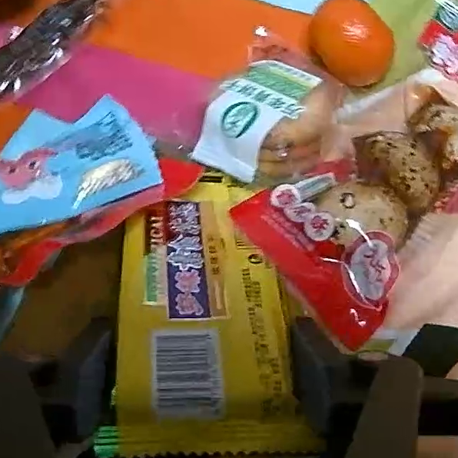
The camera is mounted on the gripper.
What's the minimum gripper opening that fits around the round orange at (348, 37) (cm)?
3.7 cm

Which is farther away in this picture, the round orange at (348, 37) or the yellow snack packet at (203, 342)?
the round orange

